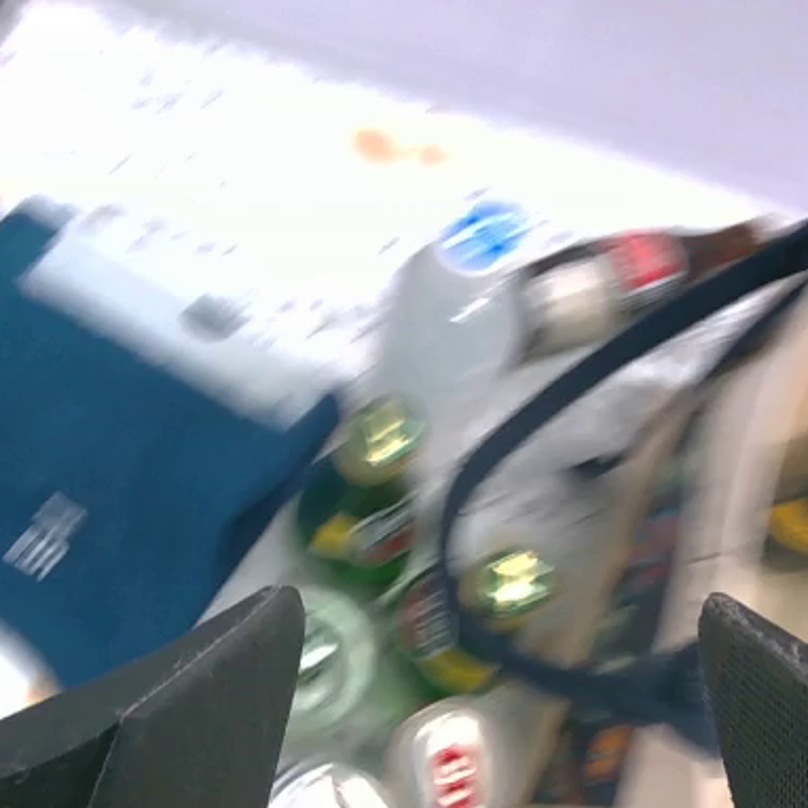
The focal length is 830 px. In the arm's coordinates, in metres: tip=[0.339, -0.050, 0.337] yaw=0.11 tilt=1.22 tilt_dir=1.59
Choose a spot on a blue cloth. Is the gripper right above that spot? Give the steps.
Blue cloth: pixel (32, 468)
Spot straight below the gripper: (348, 728)
Gap right in the picture ≈ -0.173 m
Gap up in the picture ≈ 0.127 m
Picture right, in the arm's axes = (cos(yaw), sin(yaw)) = (cos(0.11), sin(0.11)) = (0.994, 0.110)
Picture up, in the arm's axes = (-sin(yaw), cos(yaw)) = (-0.110, 0.994)
Move = gap right × picture right + gap up × picture up = -0.173 × (0.994, 0.110) + 0.127 × (-0.110, 0.994) = (-0.186, 0.107) m
New position = tip + move = (0.339, -0.050) + (-0.186, 0.107) = (0.153, 0.057) m
Distance to move = √((-0.186)² + 0.107²) = 0.215 m
Lined up (within 0.02 m)? 0.215 ≥ 0.02, so no
